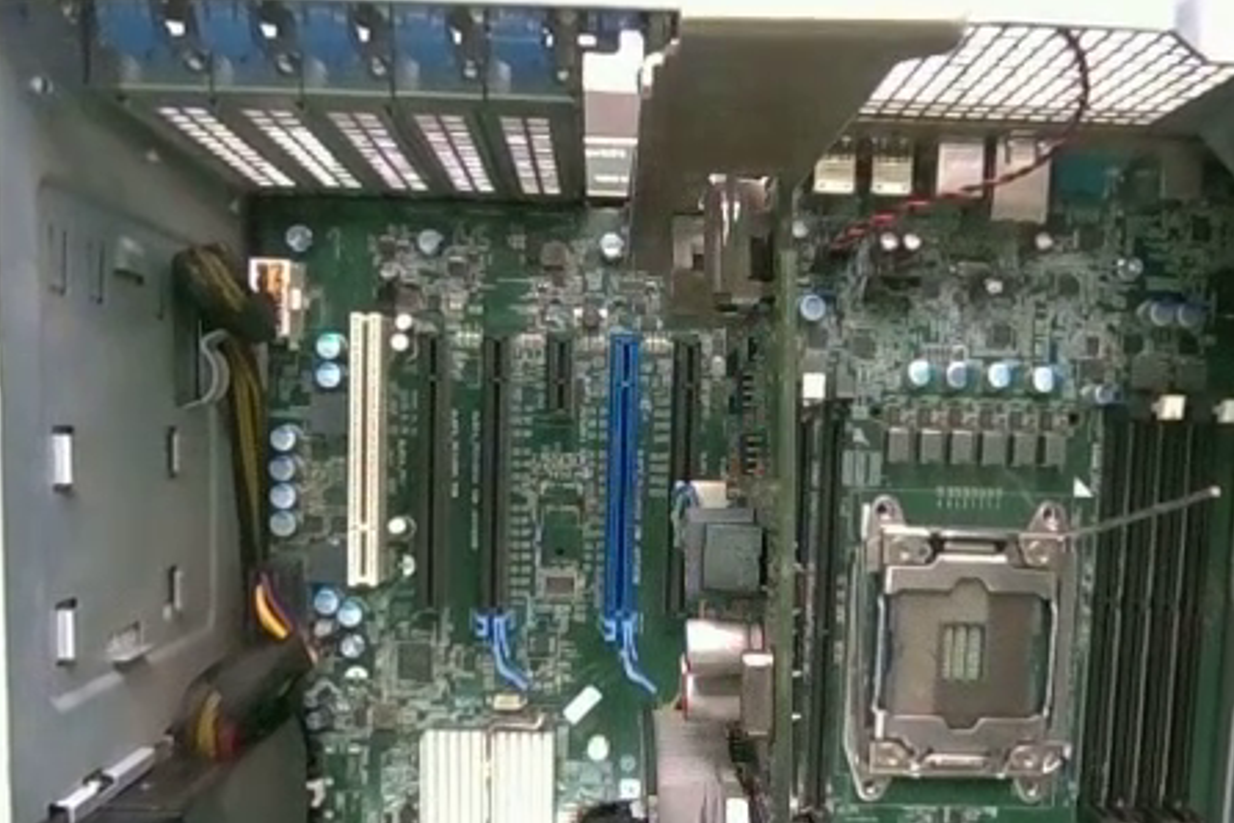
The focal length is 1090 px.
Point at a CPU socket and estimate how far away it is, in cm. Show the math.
Location: (959, 617)
Endpoints: (957, 776), (962, 530)
Size in pixels = sqrt((962 - 957)^2 + (776 - 530)^2) = 246 px
Real size ≈ 8.3 cm
Distance from the camera = focal length * real size / size in pixels = 1090 * 8.3 / 246 = 36.8 cm
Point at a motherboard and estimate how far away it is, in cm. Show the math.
Location: (531, 470)
Endpoints: (275, 541), (1224, 563)
Size in pixels = sqrt((1224 - 275)^2 + (563 - 541)^2) = 949 px
Real size ≈ 31.8 cm
Distance from the camera = focal length * real size / size in pixels = 1090 * 31.8 / 949 = 36.5 cm
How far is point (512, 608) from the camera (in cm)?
36.0
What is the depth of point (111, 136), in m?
0.254
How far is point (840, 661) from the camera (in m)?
0.363
